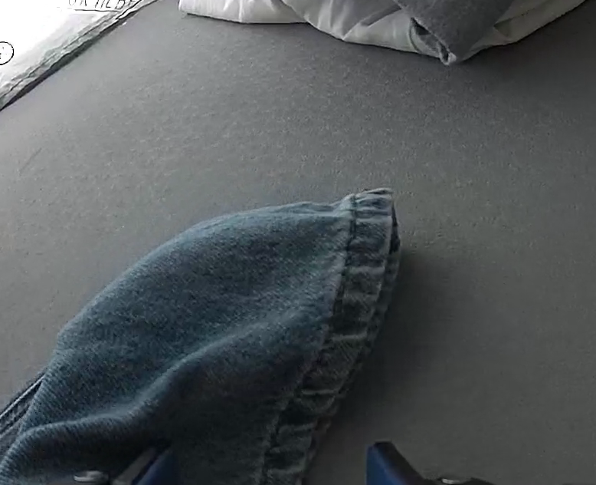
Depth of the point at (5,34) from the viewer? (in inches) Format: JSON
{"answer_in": 21.8}
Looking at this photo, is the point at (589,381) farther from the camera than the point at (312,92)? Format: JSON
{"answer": false}
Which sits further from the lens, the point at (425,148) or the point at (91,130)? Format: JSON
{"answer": "point at (91,130)"}
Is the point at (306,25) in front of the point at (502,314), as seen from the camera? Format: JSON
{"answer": false}
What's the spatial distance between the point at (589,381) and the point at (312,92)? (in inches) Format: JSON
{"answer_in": 9.1}
